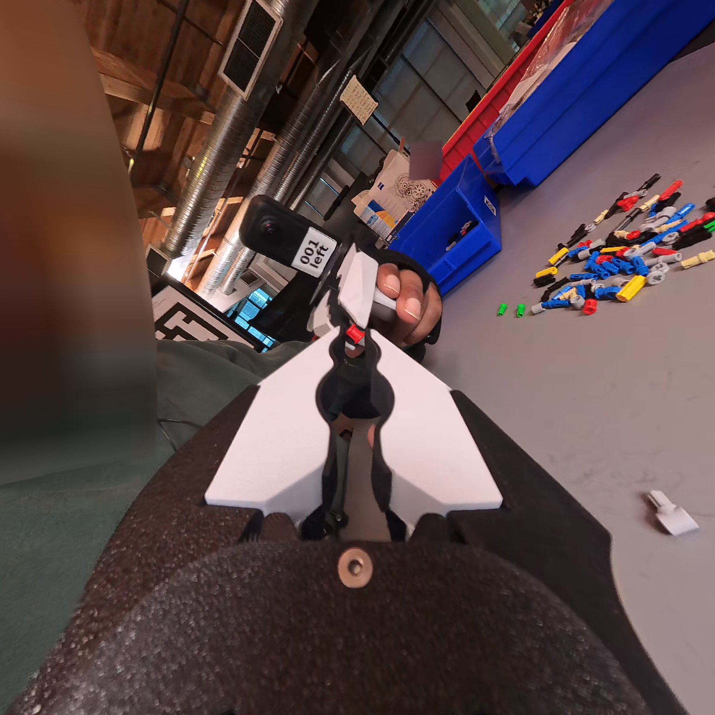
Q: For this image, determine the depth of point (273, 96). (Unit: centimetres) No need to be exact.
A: about 438 cm
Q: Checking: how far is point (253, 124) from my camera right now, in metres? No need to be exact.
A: about 3.28 m
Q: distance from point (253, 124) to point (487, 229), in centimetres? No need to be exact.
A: about 397 cm
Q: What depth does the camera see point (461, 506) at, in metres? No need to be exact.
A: about 0.06 m
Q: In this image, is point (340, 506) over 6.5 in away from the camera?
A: yes
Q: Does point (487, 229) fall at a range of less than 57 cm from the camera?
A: yes
